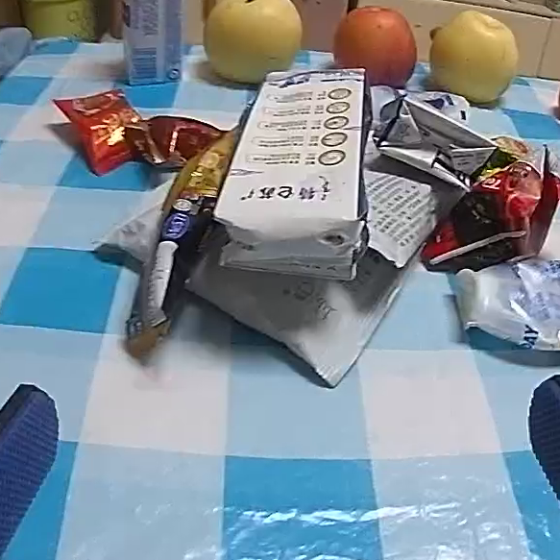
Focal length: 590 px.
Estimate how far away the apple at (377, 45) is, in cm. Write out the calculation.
Real span ≈ 7.0 cm
Opposite edges: (335, 38), (417, 53)
Span in pixels = sqrt((417 - 335)^2 + (53 - 38)^2) = 83 px
Distance from the camera = focal length * real span / span in pixels = 590 * 7.0 / 83 = 49.8 cm
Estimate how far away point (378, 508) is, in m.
0.195
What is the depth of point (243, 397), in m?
0.231
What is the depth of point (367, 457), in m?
0.213
